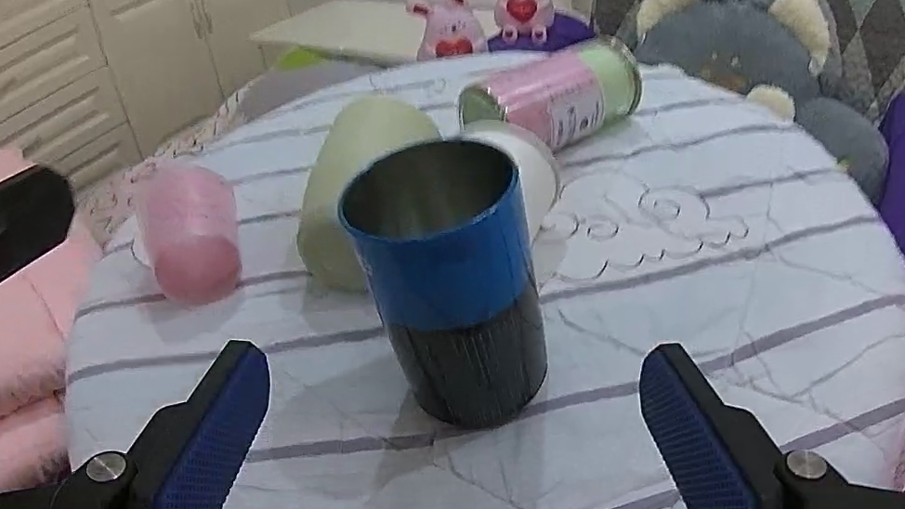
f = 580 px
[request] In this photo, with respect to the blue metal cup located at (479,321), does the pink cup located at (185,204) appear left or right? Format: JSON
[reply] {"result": "left"}
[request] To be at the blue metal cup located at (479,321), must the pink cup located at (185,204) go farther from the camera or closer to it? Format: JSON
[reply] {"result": "closer"}
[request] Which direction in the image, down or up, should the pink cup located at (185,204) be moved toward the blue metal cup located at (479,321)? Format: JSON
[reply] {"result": "down"}
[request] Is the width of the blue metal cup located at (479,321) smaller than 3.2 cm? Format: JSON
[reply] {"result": false}
